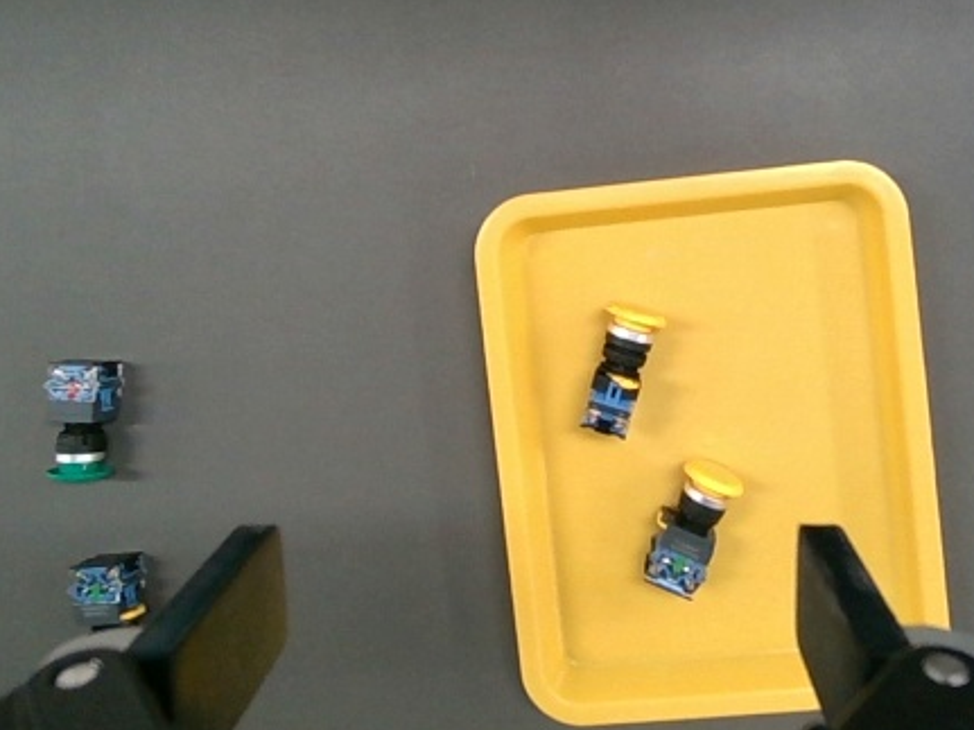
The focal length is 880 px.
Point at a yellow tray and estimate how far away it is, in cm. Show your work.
Pixel: (783, 374)
Edge pixels: (685, 179), (741, 712)
Size in pixels = √((741 − 685)² + (712 − 179)²) = 536 px
True size ≈ 33.1 cm
Distance = focal length × true size ÷ size in pixels = 880 × 33.1 ÷ 536 = 54.3 cm
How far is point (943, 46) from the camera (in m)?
0.553
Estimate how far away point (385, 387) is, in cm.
58.5
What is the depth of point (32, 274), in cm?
60.5
